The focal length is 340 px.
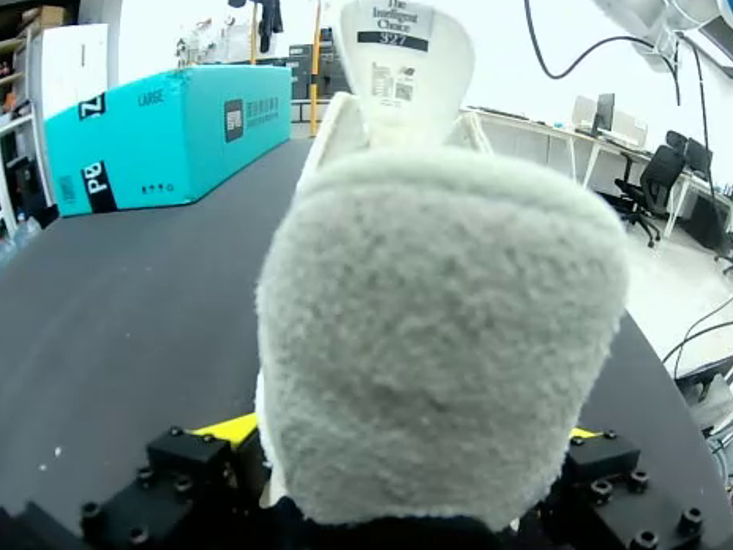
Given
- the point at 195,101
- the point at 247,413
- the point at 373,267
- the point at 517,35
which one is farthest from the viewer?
the point at 517,35

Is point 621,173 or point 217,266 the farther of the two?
point 621,173

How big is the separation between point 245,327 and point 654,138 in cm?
453.4

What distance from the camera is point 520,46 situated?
2.35 m

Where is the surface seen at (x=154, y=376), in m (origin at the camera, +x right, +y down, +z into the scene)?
(-0.111, 0.050, 0.141)

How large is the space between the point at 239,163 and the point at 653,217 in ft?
12.96

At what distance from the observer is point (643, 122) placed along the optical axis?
7.995 ft

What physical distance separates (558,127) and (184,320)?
3176mm

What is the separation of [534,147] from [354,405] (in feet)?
11.85

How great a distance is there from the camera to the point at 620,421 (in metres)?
0.12

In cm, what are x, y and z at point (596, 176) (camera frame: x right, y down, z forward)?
(252.2, -116.4, 295.2)

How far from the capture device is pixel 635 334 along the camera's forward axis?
0.18 m

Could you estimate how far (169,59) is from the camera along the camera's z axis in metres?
2.55

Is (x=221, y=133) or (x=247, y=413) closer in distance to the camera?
(x=247, y=413)

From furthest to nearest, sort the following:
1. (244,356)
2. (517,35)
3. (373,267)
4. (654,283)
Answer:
(517,35) → (654,283) → (244,356) → (373,267)

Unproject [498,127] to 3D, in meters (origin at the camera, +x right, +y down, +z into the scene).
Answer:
(1.272, -1.492, 2.889)

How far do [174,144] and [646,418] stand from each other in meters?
0.46

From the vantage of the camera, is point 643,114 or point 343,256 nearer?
point 343,256

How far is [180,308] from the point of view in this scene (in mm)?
186

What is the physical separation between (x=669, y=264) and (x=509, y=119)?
185.7 centimetres

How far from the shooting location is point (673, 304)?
150.8cm

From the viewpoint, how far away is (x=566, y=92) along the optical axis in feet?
8.22

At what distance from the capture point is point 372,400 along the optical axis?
49 mm
